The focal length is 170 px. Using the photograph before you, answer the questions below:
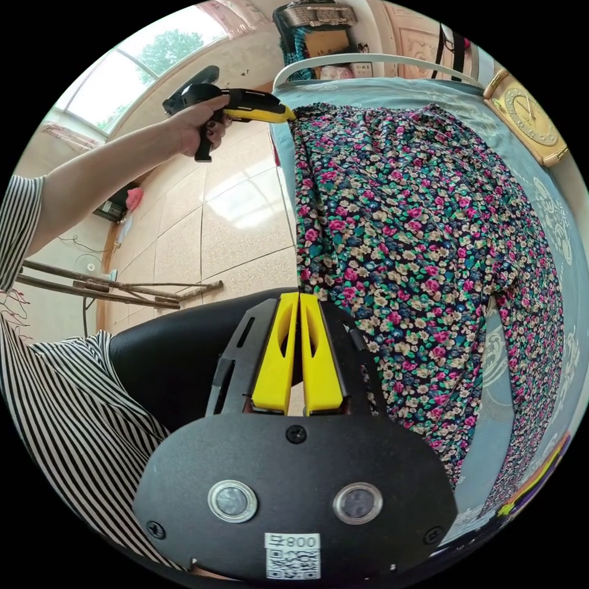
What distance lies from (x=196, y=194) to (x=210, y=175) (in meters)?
0.214

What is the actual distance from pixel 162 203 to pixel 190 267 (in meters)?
1.179

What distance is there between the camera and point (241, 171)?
43.73 inches

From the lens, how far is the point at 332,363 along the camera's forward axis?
7.2 centimetres

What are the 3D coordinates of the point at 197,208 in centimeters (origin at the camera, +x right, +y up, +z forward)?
(-80.0, 71.8, 122.2)

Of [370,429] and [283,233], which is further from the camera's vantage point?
[283,233]

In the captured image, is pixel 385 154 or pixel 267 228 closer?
pixel 385 154

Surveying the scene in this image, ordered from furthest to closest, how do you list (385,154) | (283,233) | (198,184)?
1. (198,184)
2. (283,233)
3. (385,154)

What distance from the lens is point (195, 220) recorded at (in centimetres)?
120.3

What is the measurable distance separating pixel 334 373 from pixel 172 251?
164.8 cm

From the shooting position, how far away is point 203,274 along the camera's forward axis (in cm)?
107.1

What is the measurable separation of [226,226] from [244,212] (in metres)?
0.148

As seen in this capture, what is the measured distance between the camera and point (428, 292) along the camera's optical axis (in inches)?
7.07

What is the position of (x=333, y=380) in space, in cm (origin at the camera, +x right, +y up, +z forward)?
(1.6, -3.5, 6.5)

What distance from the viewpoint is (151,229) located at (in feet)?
4.888

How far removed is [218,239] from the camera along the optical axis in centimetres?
107.2

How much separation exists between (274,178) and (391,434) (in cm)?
126.4

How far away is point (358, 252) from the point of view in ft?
0.684

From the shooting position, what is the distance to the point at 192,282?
1.102 m

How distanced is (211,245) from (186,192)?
870 millimetres

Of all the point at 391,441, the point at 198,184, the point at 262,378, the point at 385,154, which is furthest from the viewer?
the point at 198,184

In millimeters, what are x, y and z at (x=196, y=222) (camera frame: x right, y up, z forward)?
(-774, 573, 1193)

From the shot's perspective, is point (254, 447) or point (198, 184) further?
point (198, 184)
